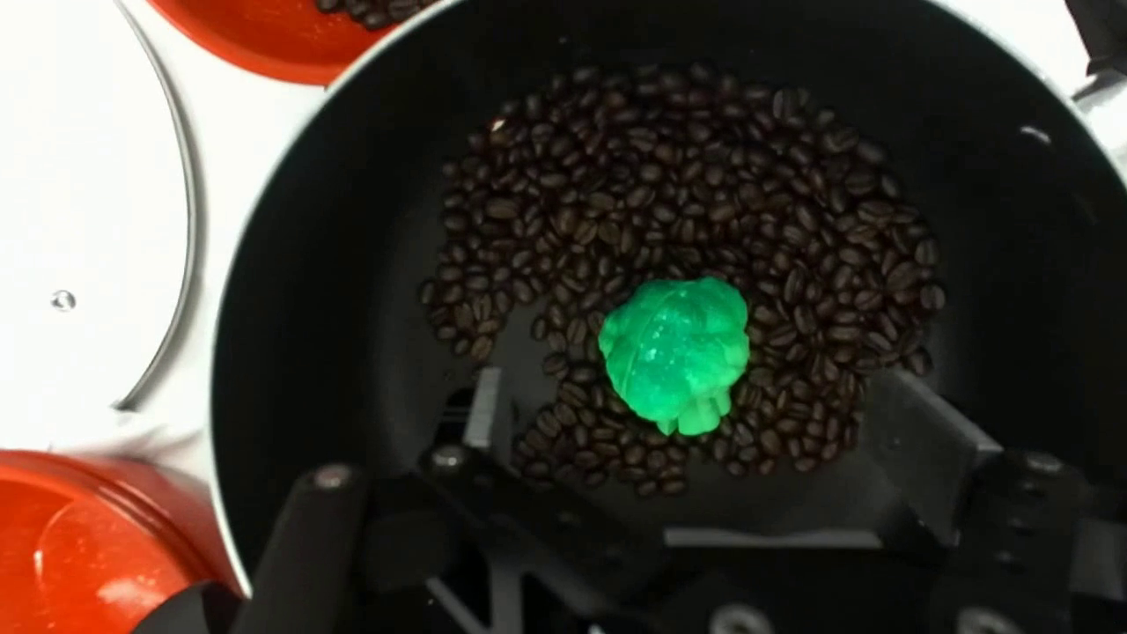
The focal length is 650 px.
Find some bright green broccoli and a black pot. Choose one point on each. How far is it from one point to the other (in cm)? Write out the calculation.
Bright green broccoli: pixel (674, 349), depth ≈ 21.2 cm
Black pot: pixel (338, 375), depth ≈ 24.5 cm
Gap in the image plane ≈ 12.2 cm
Depth gap = 24.5 - 21.2 = 3.3 cm
Total distance = √(gap in the image plane² + depth gap²) = √(12.2² + 3.3²) = 12.6 cm
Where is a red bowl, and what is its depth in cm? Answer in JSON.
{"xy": [295, 45], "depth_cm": 23.4}
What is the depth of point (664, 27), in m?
0.204
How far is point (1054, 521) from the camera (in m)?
0.094
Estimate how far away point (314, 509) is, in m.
0.099
